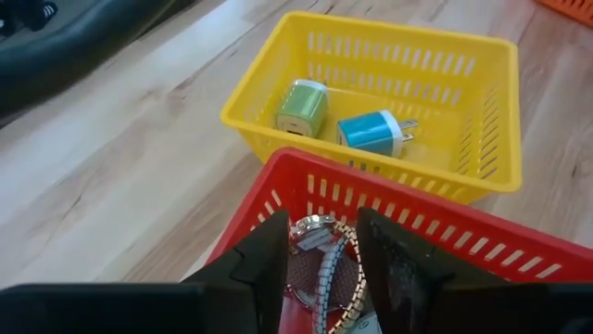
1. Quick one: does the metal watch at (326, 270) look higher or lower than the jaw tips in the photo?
lower
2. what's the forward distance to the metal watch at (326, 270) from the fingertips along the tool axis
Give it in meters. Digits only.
0.017
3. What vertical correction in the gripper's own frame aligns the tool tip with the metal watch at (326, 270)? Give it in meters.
0.035 down
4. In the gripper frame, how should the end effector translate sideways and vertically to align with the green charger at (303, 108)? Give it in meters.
0.007 to the left, 0.026 up
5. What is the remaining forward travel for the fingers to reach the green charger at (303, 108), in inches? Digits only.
4.2
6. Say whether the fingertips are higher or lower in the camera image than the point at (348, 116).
lower
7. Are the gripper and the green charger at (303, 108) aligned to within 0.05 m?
yep
